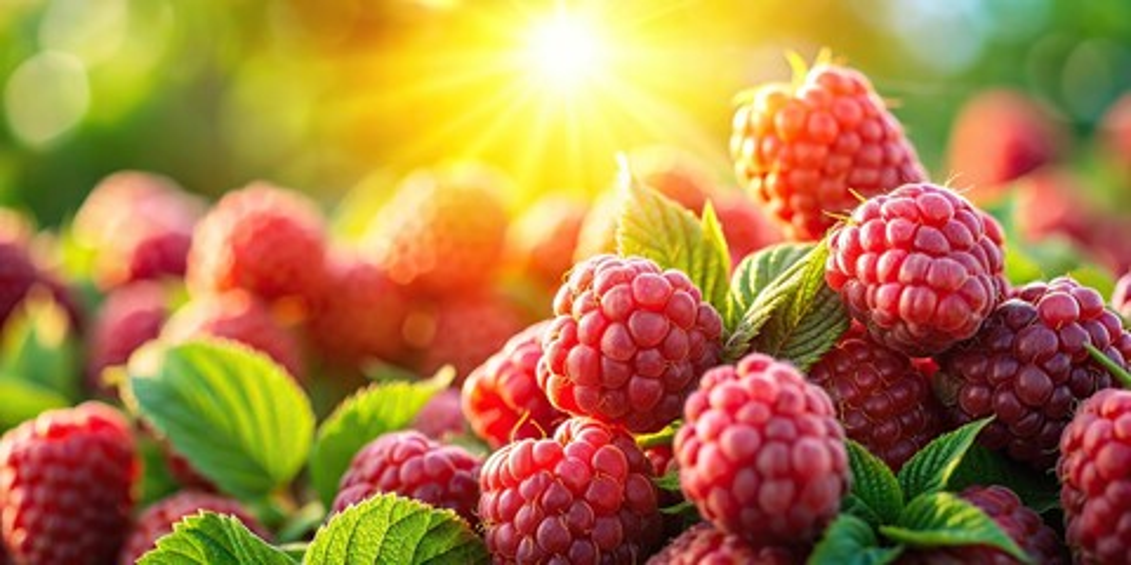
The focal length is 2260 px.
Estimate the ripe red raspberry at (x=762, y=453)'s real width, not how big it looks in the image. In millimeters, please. Roughly 20mm.
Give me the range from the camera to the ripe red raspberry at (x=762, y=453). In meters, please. Roughly 0.231m.
